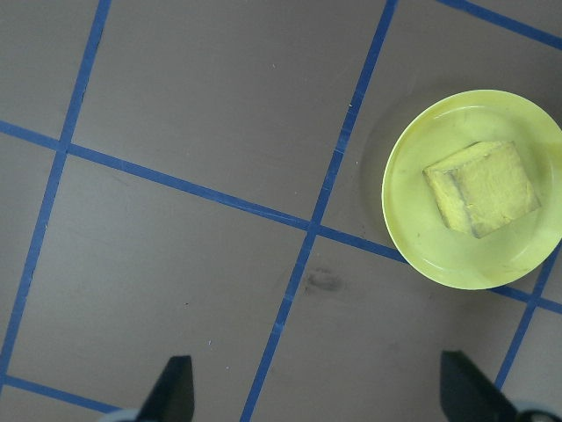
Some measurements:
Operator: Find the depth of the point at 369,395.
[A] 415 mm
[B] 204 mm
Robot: A
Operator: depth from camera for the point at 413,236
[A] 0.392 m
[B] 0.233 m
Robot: A
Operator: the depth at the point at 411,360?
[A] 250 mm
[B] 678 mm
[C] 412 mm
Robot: C
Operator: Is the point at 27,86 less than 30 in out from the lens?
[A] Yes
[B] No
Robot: A
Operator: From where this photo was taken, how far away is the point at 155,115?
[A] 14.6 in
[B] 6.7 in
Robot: A
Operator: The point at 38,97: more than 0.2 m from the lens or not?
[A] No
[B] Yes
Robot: B
